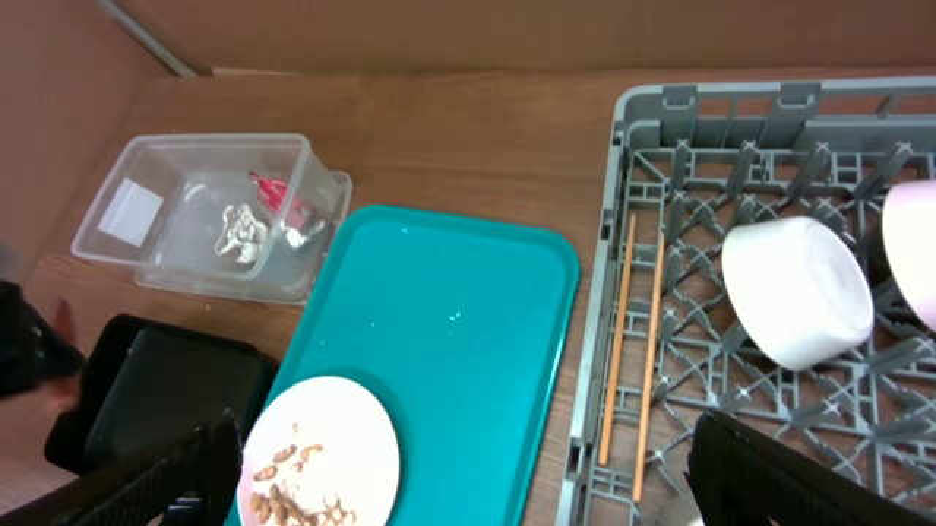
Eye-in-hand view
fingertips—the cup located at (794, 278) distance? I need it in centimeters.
32.7

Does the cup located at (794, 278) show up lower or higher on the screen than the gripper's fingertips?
higher

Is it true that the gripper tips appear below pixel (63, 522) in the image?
no

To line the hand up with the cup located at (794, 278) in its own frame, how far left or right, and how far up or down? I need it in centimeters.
right 22.8, then down 7.5

